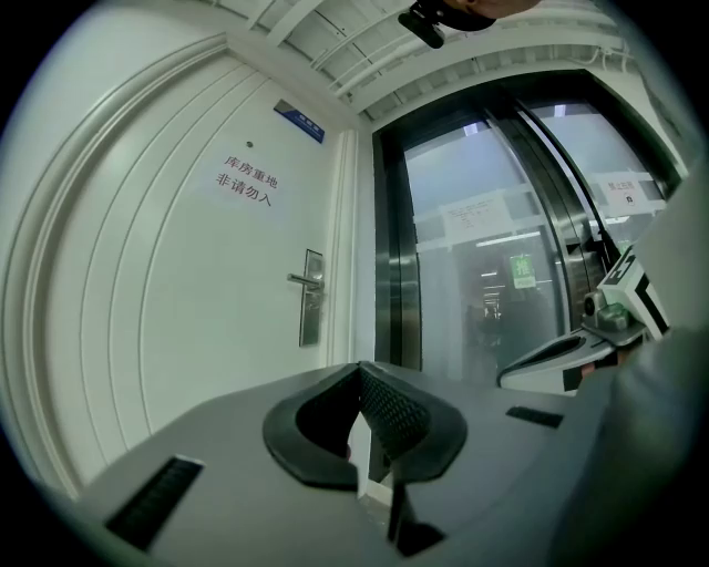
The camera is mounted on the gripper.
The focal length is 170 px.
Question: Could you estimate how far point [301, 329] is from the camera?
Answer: About 51.5 cm.

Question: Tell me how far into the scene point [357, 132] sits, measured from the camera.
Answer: 88.5 cm.

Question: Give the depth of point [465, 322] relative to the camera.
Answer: About 64.1 cm from the camera.

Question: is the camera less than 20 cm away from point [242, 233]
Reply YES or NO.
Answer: NO.

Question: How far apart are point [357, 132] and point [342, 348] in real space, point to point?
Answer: The distance is about 126.7 cm.

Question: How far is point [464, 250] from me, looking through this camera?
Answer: About 69.5 cm.

